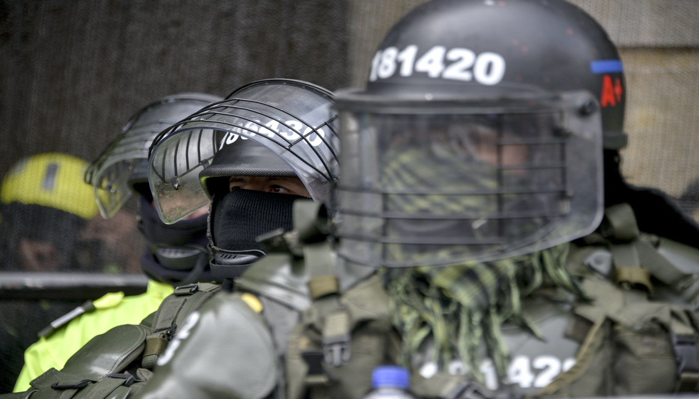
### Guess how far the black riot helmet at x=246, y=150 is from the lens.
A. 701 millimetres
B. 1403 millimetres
B. 1403 millimetres

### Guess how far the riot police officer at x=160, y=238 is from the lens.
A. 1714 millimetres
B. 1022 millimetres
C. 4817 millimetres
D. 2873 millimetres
A. 1714 millimetres

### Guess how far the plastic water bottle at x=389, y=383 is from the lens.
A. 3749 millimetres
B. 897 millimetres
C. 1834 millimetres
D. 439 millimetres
B. 897 millimetres

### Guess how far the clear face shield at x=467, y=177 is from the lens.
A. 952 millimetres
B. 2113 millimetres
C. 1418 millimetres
A. 952 millimetres

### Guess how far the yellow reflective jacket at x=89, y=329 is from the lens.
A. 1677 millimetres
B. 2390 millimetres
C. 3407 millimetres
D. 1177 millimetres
A. 1677 millimetres

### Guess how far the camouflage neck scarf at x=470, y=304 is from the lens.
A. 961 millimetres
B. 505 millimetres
A. 961 millimetres

